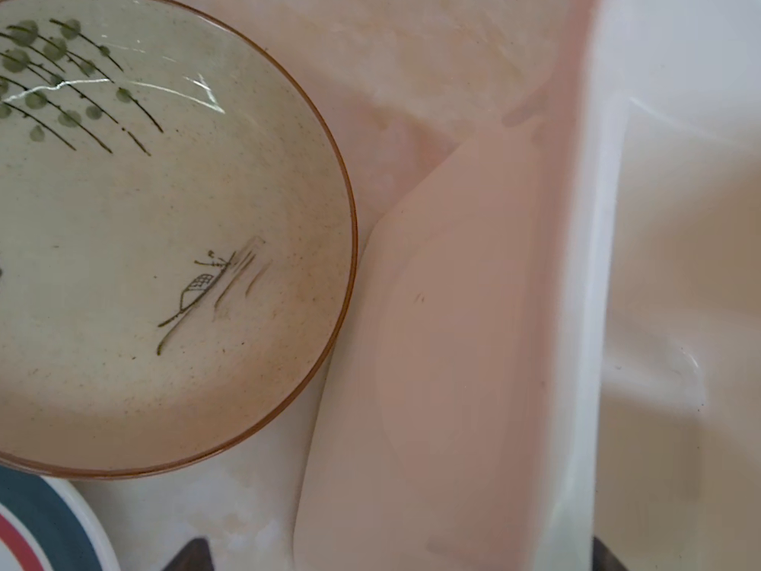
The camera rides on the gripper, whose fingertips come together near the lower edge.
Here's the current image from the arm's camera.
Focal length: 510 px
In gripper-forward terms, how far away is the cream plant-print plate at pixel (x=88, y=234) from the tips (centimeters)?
12.9cm.
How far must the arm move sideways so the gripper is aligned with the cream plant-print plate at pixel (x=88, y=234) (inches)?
4.9in left.
